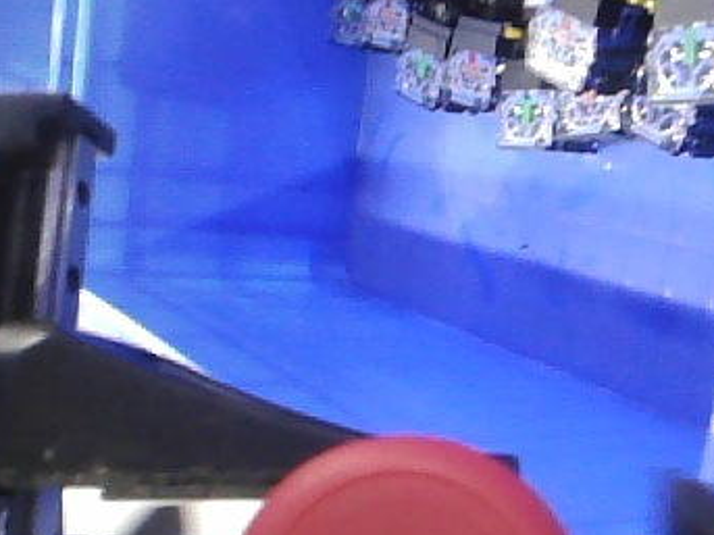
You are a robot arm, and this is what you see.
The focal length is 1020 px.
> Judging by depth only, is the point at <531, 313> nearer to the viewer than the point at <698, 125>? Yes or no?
No.
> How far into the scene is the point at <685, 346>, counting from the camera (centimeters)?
38.3cm.
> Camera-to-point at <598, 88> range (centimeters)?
37.7cm.
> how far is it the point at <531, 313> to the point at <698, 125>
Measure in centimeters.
13.1cm.
